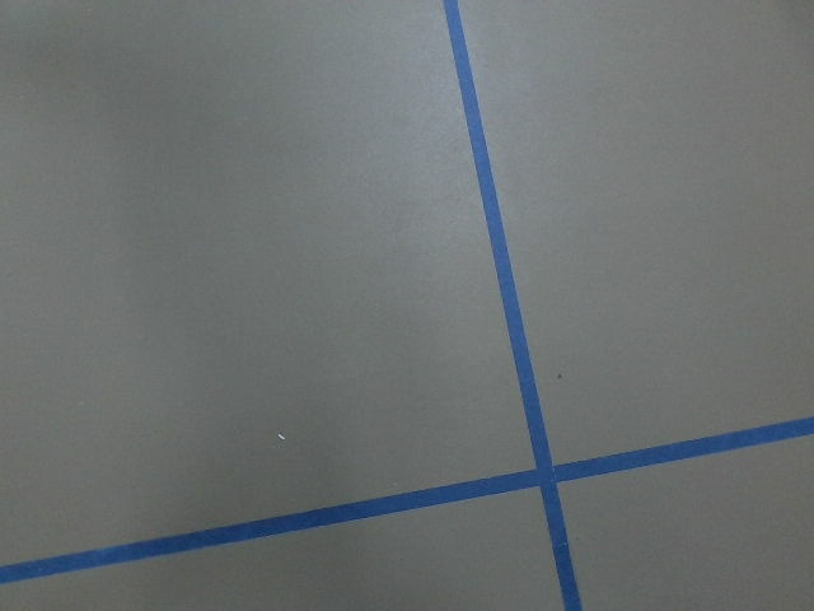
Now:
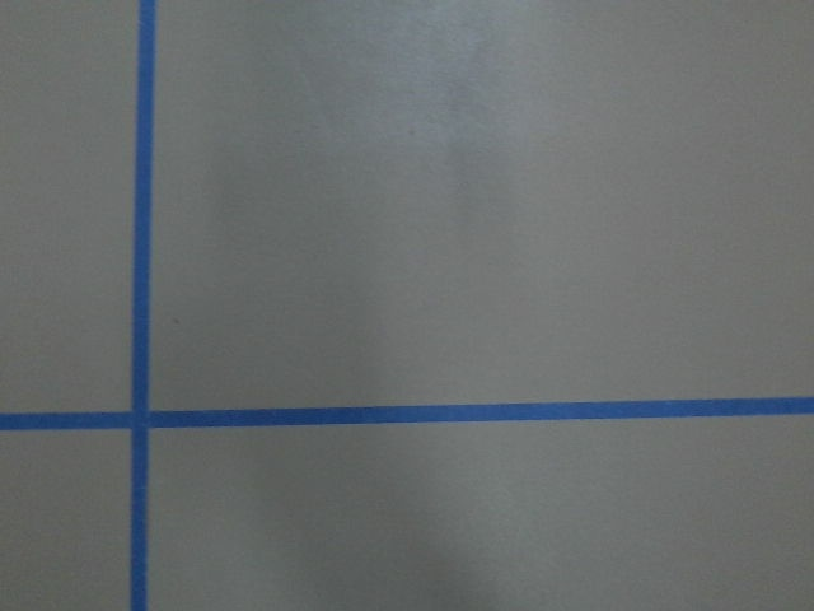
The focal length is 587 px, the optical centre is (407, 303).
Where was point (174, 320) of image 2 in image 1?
[558, 375]
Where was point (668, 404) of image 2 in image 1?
out of view
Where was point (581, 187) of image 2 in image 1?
out of view
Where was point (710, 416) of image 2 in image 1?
out of view
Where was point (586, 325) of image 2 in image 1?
out of view
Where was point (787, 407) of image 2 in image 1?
out of view
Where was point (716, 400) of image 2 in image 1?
out of view
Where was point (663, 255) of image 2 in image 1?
out of view
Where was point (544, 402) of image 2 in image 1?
out of view
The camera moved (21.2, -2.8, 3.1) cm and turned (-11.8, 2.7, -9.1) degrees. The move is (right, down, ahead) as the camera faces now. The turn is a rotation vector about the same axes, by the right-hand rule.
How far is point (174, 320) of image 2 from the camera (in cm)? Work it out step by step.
In image 1: (558, 375)
Lens distortion: small
With the camera's turn undone = (558, 375) rotated by (11.8, -2.7, 9.1) degrees = (524, 274)
Disparity in x = 524 - 174 = 350 px
Pixels from centre = 524 - 407 = 117 px
Depth = (focal length * move right - pixels from centre * move ahead) / disparity = (587 * 21.2 - 117 * 3.1) / 350 = (12444.4 - 362.7) / 350 = 12081.7 / 350 = 34.5 cm
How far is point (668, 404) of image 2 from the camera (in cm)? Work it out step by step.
In image 1: out of view, so can't triangulate
Estimated depth: about 34.3 cm
